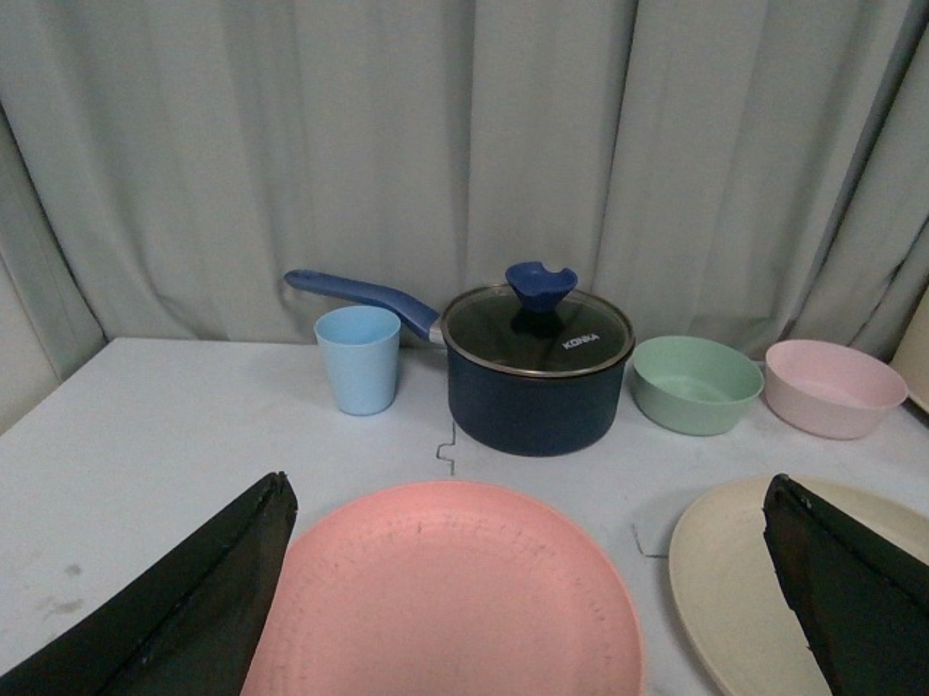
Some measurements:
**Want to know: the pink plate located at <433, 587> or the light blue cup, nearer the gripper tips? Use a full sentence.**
Of the pink plate located at <433, 587> and the light blue cup, the one with less distance to the fingertips is the pink plate.

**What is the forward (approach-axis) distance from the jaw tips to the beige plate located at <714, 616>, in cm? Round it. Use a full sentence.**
Along the gripper's pointing direction, the beige plate located at <714, 616> lies ahead of the fingertips by 15 cm.

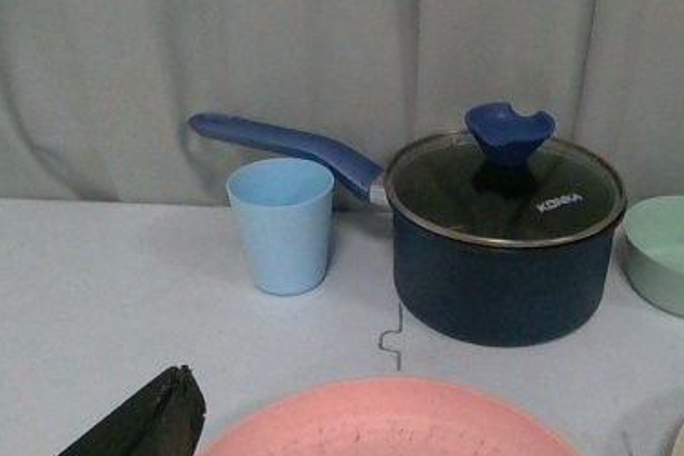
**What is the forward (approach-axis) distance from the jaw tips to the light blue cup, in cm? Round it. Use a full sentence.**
Along the gripper's pointing direction, the light blue cup lies ahead of the fingertips by 37 cm.

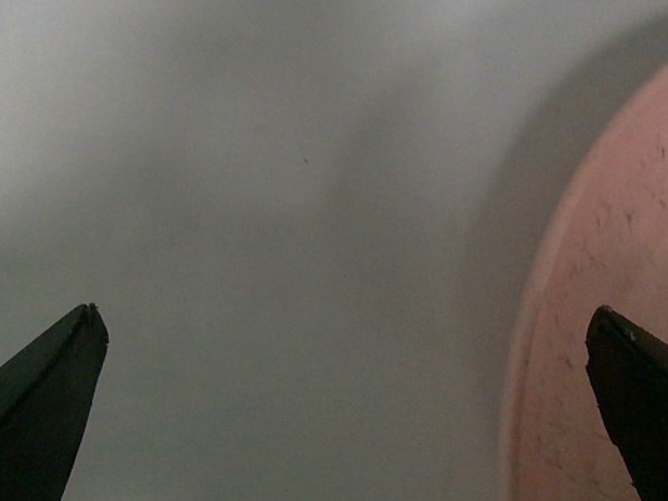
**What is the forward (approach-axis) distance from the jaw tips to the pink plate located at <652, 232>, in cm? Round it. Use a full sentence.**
Along the gripper's pointing direction, the pink plate lies ahead of the fingertips by 3 cm.

